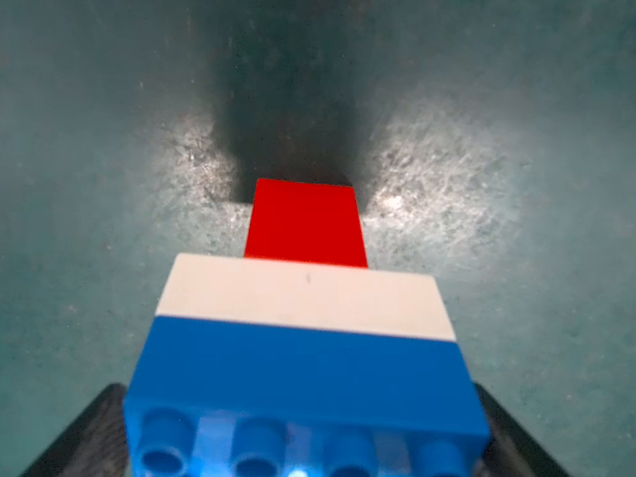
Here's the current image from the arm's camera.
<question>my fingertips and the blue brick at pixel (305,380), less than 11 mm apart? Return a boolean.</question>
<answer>False</answer>
